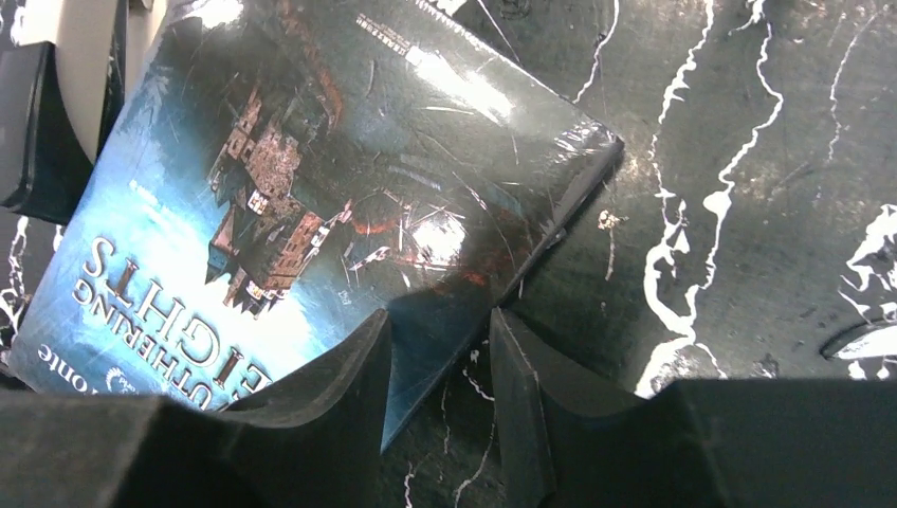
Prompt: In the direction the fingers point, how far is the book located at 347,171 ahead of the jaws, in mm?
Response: 34 mm

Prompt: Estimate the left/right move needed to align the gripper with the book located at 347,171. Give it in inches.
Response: left by 1.0 in

